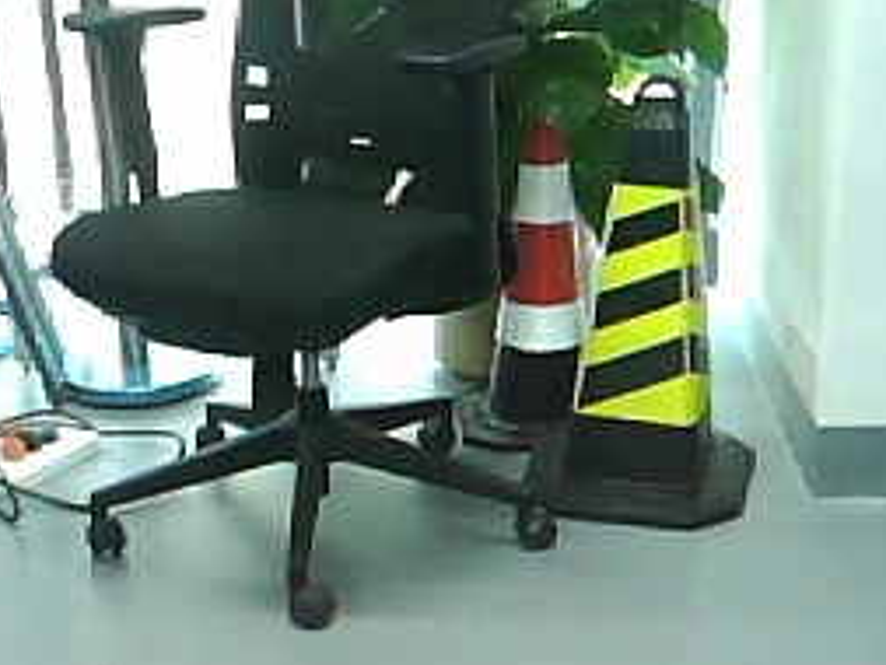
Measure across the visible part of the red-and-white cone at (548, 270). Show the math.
Physical span ≈ 43.2 cm
Edges: (527, 425), (565, 151)
Apparent span = √((565 - 527)² + (425 - 151)²) = 277 px
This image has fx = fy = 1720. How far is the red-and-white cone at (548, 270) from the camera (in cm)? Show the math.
Depth = focal length · physical span / apparent span = 1720 · 43.2 / 277 = 268.2 cm
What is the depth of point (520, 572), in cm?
230.7
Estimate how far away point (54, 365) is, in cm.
286.3
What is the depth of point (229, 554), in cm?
238.8
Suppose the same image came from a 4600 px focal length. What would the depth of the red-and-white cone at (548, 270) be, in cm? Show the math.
Depth = focal length · physical span / apparent span = 4600 · 43.2 / 277 = 717.4 cm
